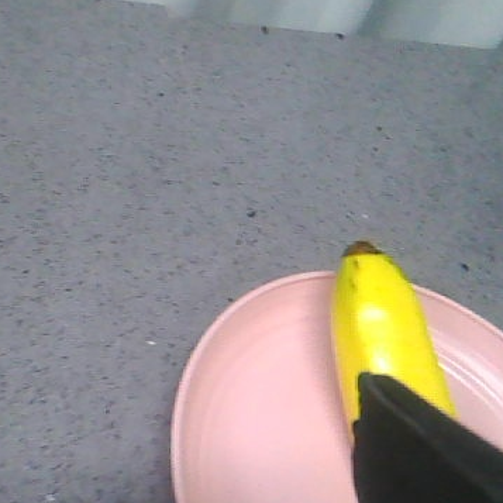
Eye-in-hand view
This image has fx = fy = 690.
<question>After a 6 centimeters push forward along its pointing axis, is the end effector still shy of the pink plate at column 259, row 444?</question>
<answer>yes</answer>
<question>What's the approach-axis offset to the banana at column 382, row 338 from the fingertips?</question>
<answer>15.4 centimeters forward.</answer>
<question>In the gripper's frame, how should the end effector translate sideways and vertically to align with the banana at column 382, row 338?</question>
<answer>To line the gripper up with the banana at column 382, row 338 in its own frame, it should move 8.9 centimeters right and 5.6 centimeters down.</answer>
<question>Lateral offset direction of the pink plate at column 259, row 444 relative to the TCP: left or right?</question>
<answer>For the pink plate at column 259, row 444, it's right.</answer>
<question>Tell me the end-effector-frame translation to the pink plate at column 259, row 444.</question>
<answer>In the end effector's frame, the offset from the fingertips to the pink plate at column 259, row 444 is 4.1 centimeters right, 10.5 centimeters down and 15.2 centimeters forward.</answer>
